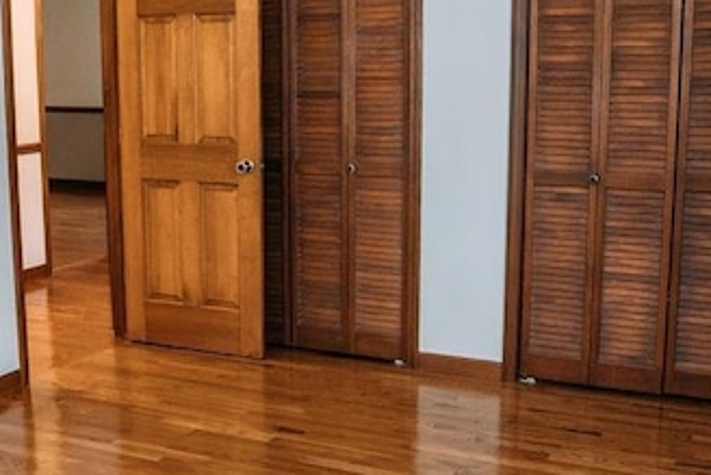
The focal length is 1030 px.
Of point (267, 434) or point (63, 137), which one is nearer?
point (267, 434)

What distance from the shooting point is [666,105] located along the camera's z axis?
163 inches

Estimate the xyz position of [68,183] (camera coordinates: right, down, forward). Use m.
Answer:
(-3.06, -0.58, 10.76)

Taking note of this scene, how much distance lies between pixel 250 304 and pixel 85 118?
250 inches

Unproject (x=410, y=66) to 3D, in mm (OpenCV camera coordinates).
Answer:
(238, -749, 4520)

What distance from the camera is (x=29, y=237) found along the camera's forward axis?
21.6 feet

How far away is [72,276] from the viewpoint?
6.72 m

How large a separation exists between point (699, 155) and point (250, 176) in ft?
6.21

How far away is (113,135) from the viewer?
5.04 m

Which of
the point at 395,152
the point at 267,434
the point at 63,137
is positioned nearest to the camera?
the point at 267,434

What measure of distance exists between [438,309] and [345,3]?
1430mm

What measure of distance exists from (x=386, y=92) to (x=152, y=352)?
1.69 m

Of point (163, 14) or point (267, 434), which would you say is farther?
point (163, 14)

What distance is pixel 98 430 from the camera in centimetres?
390

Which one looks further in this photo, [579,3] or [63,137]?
[63,137]

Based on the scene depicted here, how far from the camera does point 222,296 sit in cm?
484

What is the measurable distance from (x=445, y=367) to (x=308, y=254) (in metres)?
0.83

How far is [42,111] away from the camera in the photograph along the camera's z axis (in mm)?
6418

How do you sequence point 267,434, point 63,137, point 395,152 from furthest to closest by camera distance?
point 63,137 → point 395,152 → point 267,434

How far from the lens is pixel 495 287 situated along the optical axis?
14.9 ft

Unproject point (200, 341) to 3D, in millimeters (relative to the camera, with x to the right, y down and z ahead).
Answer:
(-751, 504, 4932)

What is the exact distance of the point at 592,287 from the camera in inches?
171

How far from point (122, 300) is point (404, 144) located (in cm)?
169
